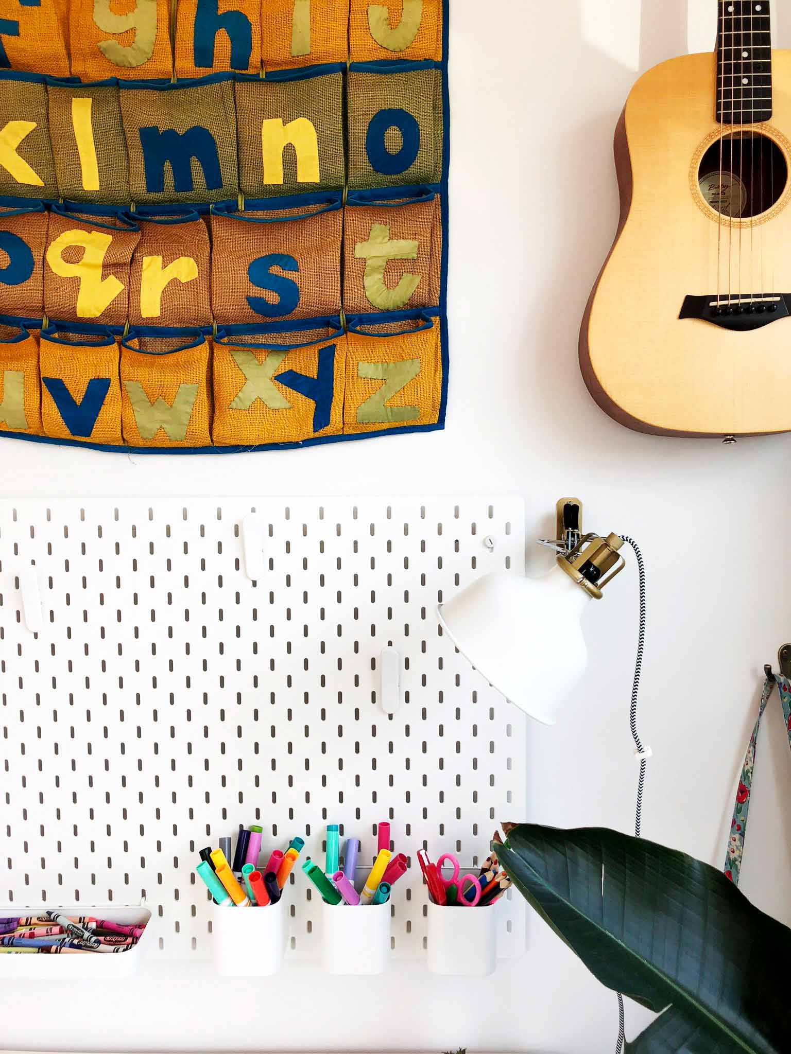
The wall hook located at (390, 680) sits 43.3 in from the camera.
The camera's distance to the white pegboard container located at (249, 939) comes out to 41.0 in.
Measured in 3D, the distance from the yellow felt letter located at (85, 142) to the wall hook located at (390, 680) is 28.2 in.
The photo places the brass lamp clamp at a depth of 38.7 in.
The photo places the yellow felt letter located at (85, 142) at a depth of 42.9 in.
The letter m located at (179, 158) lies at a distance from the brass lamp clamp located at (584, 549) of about 25.3 in.
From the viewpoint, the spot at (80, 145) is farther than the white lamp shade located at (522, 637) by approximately 6.3 in.
